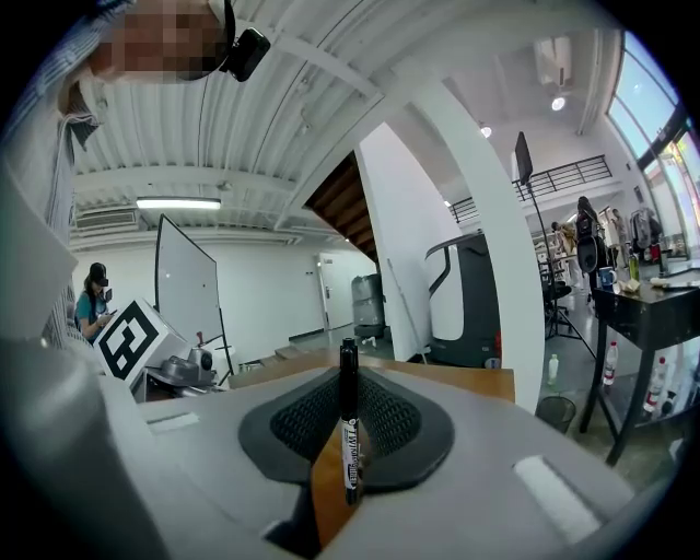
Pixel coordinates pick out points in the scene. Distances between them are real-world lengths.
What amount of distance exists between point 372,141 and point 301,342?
367.7 cm

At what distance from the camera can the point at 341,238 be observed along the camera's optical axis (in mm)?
4396

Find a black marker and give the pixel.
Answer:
(348, 432)

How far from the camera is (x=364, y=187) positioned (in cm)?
147.5

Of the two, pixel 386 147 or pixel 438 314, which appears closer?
pixel 438 314

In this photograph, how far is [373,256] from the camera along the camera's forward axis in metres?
3.36

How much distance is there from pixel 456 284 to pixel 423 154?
15.948 ft

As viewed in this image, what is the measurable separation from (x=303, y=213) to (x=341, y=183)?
94.3 cm

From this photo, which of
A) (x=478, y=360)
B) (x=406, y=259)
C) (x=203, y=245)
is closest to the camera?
(x=478, y=360)

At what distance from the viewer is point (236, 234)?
9.060 feet

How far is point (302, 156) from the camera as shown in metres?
1.79

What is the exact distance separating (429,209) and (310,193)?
187.2cm

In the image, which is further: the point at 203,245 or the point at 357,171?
the point at 203,245

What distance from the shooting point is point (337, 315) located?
4.13 m

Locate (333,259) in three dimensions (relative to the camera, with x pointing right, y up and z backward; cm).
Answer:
(-45.2, 60.9, -433.3)

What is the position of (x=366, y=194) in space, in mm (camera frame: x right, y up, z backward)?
(161, 848, -1464)

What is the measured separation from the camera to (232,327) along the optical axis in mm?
2700

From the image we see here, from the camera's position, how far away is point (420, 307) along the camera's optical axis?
1532 millimetres
